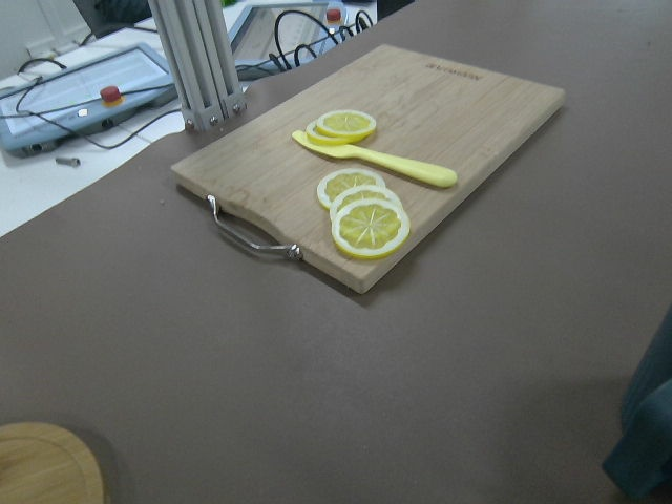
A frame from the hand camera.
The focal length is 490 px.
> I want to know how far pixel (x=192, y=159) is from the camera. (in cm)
about 46.9 centimeters
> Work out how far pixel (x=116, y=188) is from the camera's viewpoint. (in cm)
about 47.8 centimeters
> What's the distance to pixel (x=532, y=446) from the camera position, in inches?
about 10.2 inches
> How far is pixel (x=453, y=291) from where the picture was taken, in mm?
about 342 millimeters
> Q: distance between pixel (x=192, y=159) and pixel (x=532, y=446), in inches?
about 14.8 inches
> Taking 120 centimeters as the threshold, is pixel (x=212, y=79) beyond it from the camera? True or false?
false
